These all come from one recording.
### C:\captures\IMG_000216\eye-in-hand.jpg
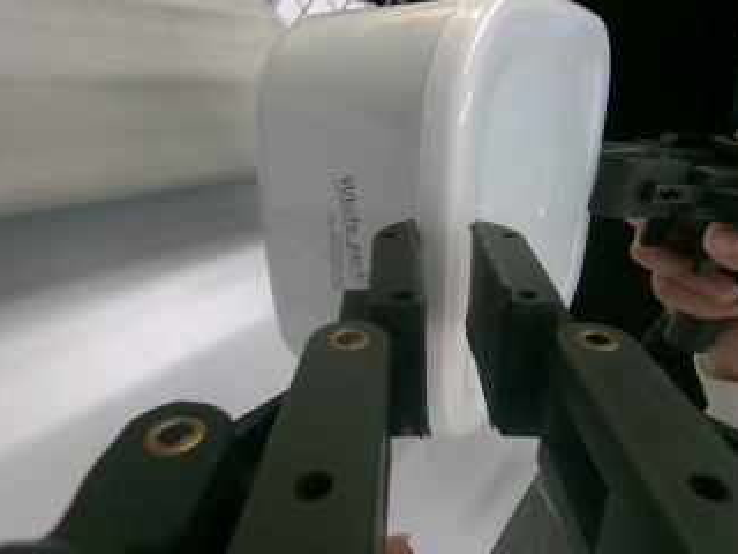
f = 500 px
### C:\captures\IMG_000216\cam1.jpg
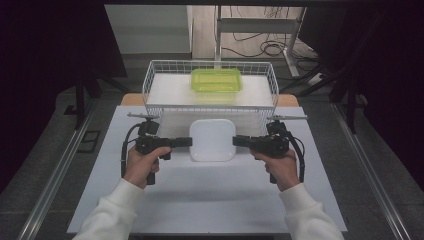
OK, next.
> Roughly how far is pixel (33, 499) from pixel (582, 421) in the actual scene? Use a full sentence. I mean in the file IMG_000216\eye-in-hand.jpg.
The distance separating pixel (33, 499) and pixel (582, 421) is roughly 22.4 centimeters.
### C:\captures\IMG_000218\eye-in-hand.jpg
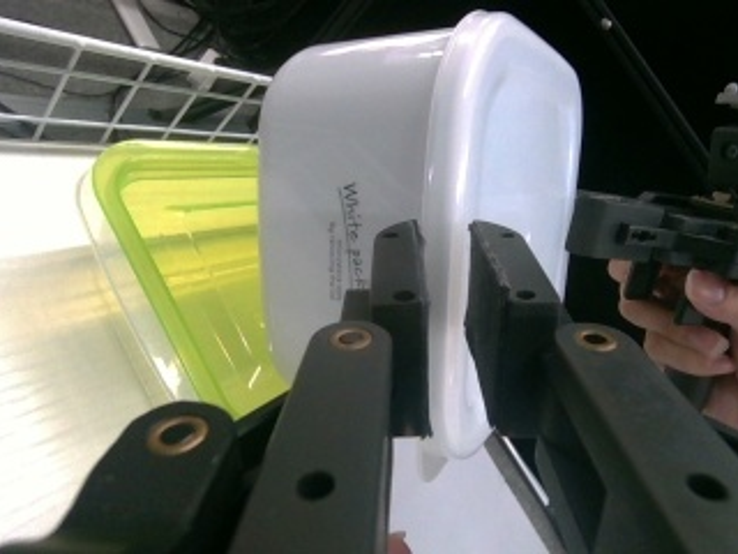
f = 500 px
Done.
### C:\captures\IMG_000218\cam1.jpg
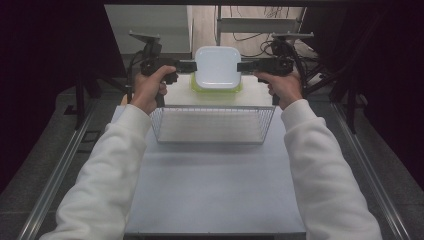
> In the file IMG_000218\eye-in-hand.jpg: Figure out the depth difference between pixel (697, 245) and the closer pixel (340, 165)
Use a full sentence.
Behind pixel (340, 165), at a greater camera distance, sits pixel (697, 245), by 3.6 centimeters.
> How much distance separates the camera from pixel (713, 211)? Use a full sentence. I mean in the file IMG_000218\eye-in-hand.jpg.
From the lens, pixel (713, 211) is about 23.1 centimeters away.
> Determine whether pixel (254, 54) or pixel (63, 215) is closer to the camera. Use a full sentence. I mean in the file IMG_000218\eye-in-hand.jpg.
Weighing pixel (254, 54) against pixel (63, 215) for camera distance, the nearer is pixel (63, 215).
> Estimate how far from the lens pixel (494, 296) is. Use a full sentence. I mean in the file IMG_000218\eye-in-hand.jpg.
The distance between the lens and pixel (494, 296) is 8.5 centimeters.
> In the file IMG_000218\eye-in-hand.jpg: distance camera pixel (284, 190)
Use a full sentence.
The camera sees pixel (284, 190) at a depth of 17.3 centimeters.
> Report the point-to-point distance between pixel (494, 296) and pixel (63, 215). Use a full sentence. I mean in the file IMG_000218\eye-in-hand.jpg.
The estimated distance from pixel (63, 215) to pixel (494, 296) is 17.8 centimeters.
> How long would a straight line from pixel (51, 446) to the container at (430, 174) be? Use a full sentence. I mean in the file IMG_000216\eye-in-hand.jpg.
The estimated distance from the container at (430, 174) to pixel (51, 446) is 19.9 centimeters.
